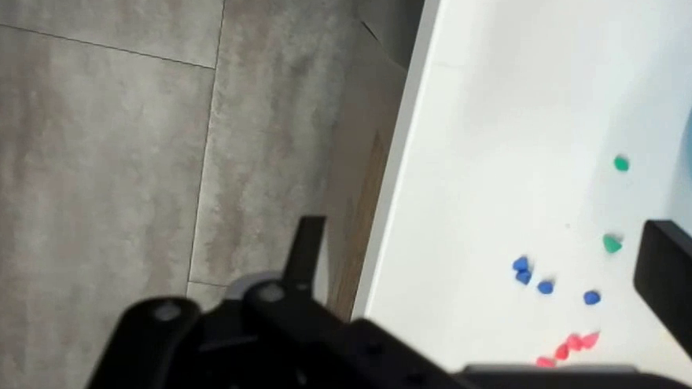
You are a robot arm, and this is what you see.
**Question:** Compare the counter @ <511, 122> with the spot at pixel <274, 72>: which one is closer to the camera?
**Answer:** The counter @ <511, 122>

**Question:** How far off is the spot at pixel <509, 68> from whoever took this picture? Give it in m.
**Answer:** 0.272 meters

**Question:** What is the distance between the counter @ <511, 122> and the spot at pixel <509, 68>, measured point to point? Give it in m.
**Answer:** 0.026 meters

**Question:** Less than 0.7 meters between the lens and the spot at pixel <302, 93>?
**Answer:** No

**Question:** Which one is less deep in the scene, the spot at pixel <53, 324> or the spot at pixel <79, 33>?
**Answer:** The spot at pixel <79, 33>

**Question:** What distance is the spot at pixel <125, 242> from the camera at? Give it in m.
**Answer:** 1.257 meters

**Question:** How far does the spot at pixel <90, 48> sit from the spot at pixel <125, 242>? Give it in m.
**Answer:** 0.405 meters

